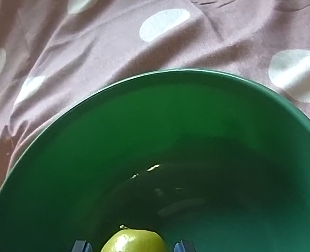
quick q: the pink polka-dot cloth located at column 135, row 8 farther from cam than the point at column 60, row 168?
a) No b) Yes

b

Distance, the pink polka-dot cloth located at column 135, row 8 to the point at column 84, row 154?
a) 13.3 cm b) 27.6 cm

b

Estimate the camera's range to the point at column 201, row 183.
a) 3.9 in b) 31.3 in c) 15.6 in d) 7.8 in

d

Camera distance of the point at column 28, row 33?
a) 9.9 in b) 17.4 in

b

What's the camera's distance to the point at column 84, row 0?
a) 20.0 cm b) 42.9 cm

b

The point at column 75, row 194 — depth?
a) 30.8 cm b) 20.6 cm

b

